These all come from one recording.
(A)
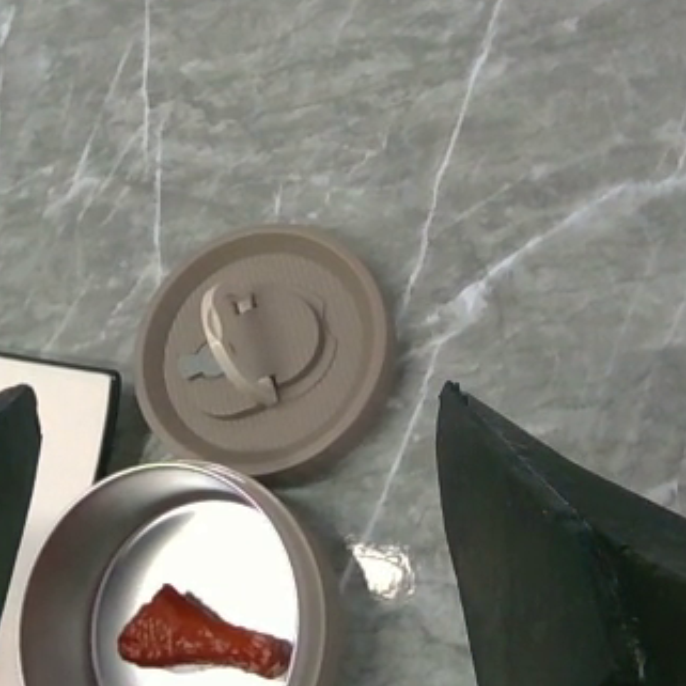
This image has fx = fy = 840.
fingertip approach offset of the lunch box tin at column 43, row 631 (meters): 0.027
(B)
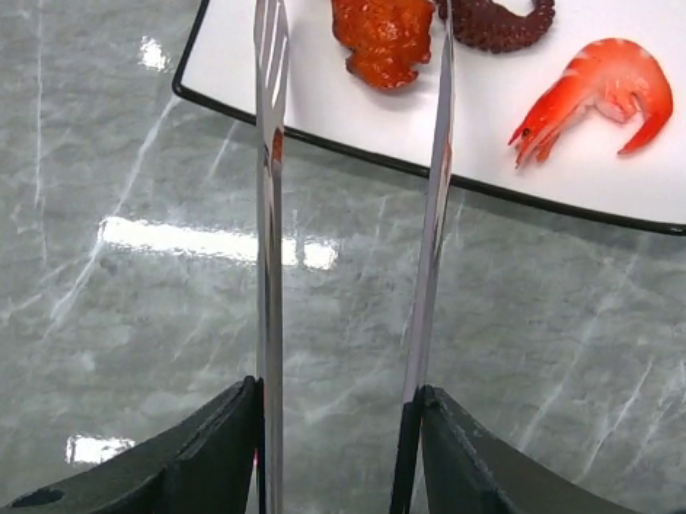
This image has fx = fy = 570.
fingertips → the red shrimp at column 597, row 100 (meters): 0.168
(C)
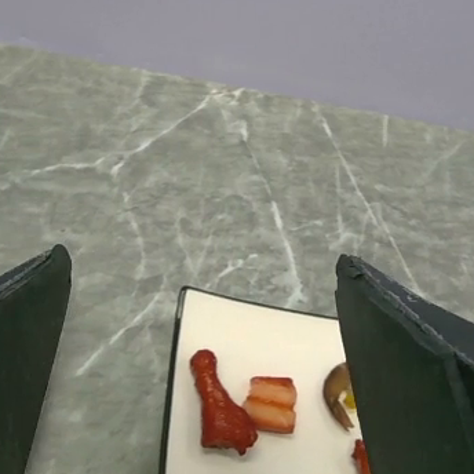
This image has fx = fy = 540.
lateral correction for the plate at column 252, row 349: right
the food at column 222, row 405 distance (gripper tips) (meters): 0.192
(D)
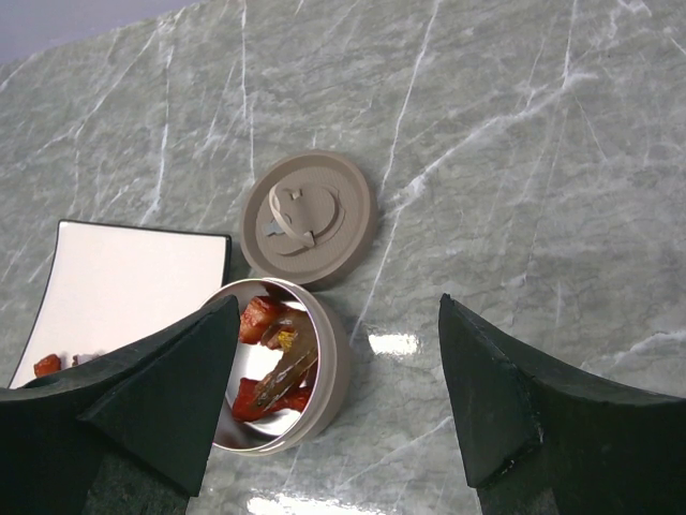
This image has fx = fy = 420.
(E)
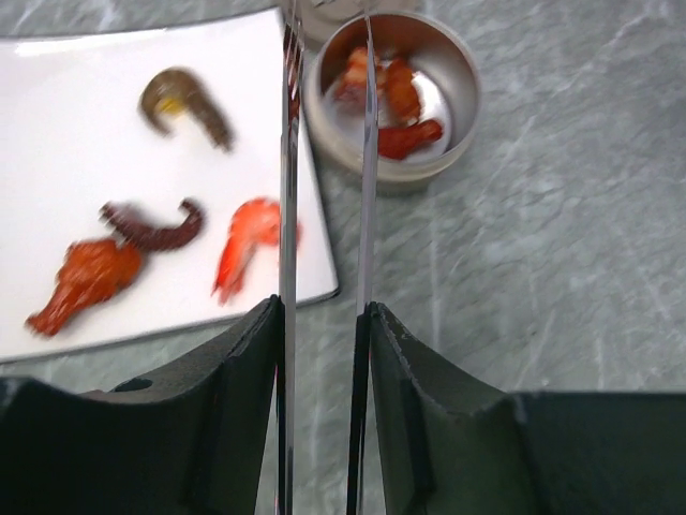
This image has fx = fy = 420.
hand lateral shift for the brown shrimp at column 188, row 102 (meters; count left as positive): 0.103
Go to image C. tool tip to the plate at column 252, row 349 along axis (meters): 0.069
